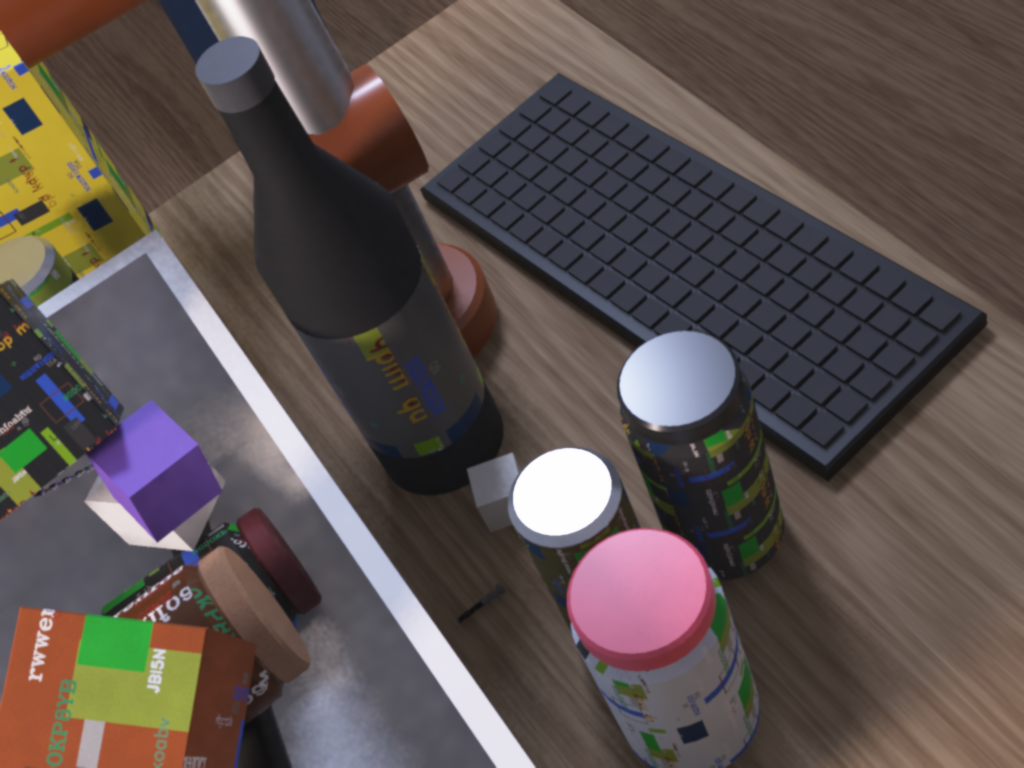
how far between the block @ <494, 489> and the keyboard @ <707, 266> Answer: 190 mm.
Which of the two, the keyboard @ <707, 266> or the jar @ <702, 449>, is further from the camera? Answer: The keyboard.
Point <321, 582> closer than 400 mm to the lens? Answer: No.
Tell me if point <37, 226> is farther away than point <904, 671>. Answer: Yes.
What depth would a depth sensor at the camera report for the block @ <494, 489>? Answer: 801 mm.
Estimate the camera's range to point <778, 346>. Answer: 817 mm.
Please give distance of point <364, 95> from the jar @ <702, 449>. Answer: 268 mm.
